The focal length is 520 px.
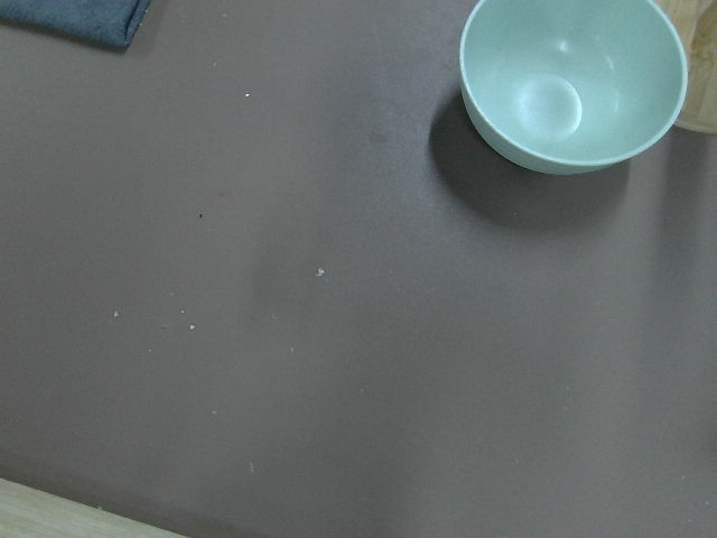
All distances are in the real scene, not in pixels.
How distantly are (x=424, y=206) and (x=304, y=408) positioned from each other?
15.1 cm

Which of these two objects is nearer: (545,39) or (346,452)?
(346,452)

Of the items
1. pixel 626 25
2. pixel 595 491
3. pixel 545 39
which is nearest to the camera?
pixel 595 491

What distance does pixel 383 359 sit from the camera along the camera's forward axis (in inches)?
12.76

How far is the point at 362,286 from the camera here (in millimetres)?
334

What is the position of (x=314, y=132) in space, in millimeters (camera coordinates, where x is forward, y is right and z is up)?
(357, -32, 93)

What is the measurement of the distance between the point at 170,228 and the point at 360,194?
12.8cm

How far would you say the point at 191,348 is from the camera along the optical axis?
0.327 m

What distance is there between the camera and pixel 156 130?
1.179 ft

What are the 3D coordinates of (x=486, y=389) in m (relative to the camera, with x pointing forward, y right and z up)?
(0.319, 0.078, -0.075)

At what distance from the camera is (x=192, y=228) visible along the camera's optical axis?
1.129 feet

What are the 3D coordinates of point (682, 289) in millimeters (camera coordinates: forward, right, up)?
(331, 207, -14)

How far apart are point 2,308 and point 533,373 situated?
1.120 ft

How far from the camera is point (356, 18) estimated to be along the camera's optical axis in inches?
14.81

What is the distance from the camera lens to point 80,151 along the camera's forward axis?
357 mm

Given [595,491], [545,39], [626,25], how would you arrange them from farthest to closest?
[545,39] > [626,25] > [595,491]

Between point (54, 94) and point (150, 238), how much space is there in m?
0.131

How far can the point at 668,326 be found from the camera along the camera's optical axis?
12.83 inches

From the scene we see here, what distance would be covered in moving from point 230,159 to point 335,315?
5.10 inches

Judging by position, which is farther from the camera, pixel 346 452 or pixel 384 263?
pixel 384 263

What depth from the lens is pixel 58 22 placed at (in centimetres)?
36.8

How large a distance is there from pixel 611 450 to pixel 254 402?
21.7 cm

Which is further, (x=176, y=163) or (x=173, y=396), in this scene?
(x=176, y=163)
